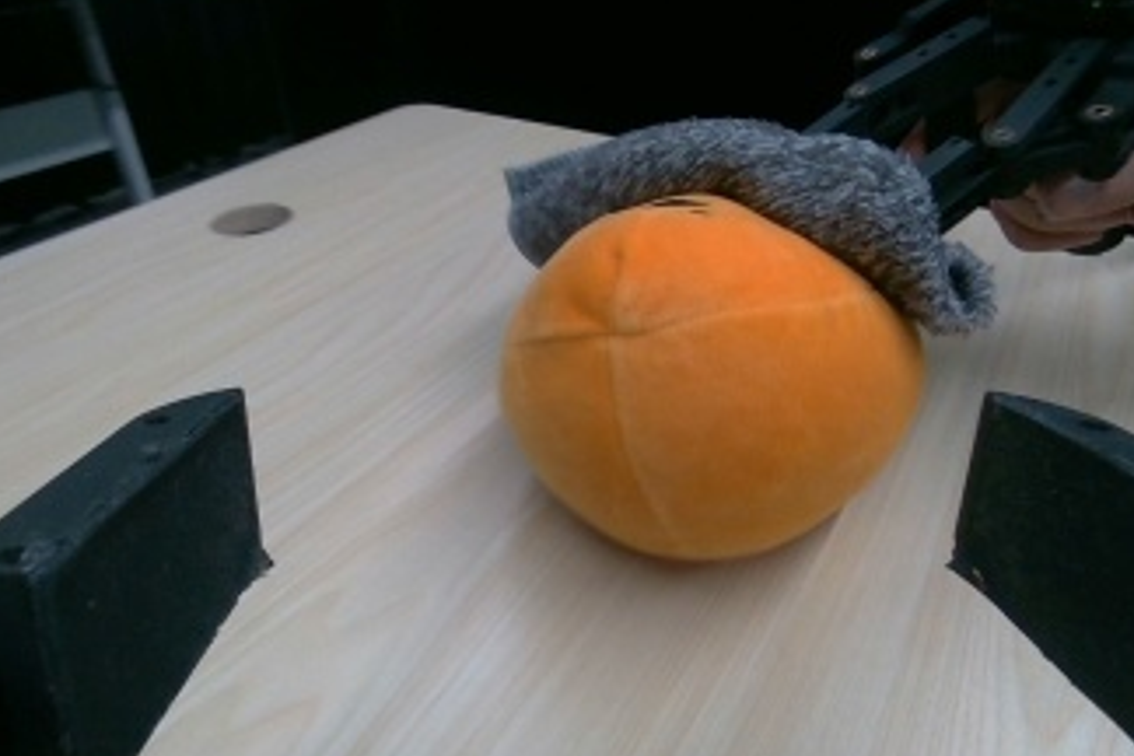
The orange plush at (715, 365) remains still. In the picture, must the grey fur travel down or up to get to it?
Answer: Down.
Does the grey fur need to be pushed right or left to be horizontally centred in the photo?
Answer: Left.
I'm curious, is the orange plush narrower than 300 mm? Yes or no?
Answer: Yes.
